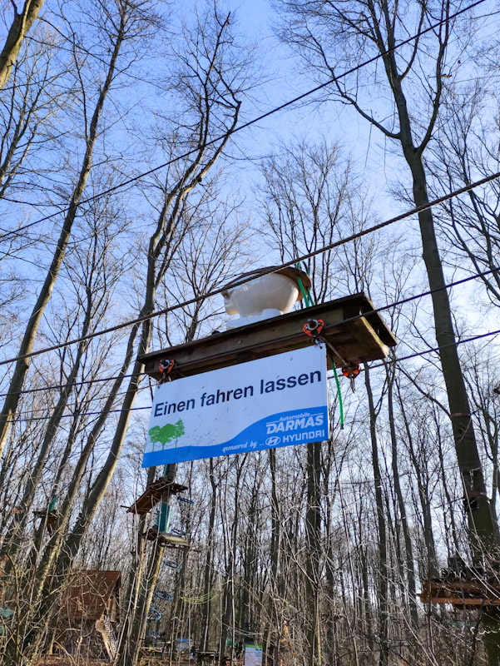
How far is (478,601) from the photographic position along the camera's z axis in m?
4.25

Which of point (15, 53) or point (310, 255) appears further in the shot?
point (15, 53)

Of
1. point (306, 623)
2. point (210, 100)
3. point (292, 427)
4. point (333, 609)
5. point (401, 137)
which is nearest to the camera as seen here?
point (292, 427)

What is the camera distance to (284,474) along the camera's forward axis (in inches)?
284

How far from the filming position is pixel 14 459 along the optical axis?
1484 cm

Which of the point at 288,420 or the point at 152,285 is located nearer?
the point at 288,420

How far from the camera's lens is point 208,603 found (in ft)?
52.4

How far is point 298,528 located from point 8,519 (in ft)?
12.5

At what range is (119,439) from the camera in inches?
302

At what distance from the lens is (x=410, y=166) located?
7566 mm

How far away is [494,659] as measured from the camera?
4328mm

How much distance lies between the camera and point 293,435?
293cm

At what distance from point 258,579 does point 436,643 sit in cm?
609

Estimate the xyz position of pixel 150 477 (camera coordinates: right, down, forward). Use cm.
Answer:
(-200, 291, 1003)

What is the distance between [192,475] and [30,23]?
15602 mm

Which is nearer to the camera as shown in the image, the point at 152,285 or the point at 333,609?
the point at 333,609

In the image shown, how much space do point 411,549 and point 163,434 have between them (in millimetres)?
13197

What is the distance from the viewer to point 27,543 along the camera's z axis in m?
6.62

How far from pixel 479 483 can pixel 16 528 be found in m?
5.08

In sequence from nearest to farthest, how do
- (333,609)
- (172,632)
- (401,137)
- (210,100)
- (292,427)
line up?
(292,427) < (333,609) < (401,137) < (210,100) < (172,632)

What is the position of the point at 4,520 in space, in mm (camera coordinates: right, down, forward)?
(-3288, 2513, 6664)

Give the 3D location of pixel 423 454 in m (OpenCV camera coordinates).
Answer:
(2.77, 1.95, 7.98)

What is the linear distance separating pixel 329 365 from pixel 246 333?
656mm
